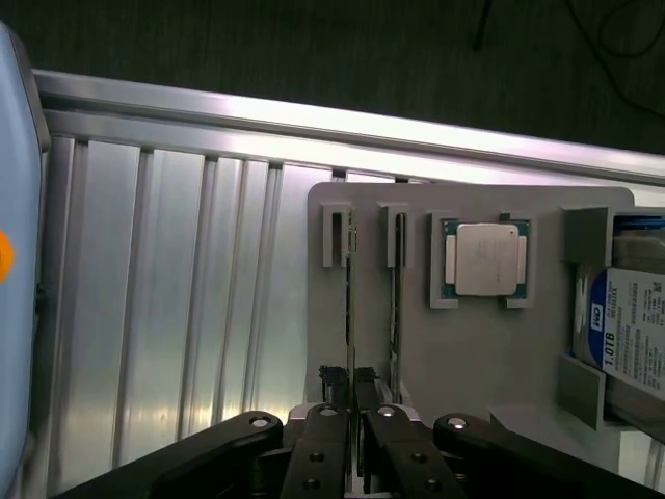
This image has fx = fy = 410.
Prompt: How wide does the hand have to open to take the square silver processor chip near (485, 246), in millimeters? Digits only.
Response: 37

